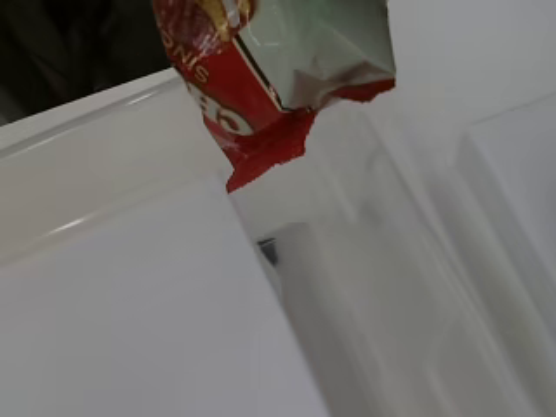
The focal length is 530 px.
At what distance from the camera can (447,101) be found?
0.453 meters

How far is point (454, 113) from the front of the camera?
44.7 cm

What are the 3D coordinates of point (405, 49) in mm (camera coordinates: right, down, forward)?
(115, -146, 486)

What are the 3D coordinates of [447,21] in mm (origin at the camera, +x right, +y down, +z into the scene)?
(154, -173, 491)

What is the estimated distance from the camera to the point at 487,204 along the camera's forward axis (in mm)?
402

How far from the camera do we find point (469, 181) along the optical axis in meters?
0.414

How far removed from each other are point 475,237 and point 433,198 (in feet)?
0.142

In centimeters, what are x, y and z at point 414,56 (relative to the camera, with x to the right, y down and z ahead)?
(12.1, -13.8, 48.1)

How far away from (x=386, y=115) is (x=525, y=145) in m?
0.113

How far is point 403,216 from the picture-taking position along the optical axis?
1.360 ft

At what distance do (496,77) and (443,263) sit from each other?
177 mm

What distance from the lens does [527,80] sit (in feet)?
1.467

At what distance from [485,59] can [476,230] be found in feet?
0.539

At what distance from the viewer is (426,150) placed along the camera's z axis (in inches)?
17.18

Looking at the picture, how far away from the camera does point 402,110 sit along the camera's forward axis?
0.459 meters

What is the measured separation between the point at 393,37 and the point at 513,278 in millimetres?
250

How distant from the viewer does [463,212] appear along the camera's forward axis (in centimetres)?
40.6

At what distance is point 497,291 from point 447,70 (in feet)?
0.664
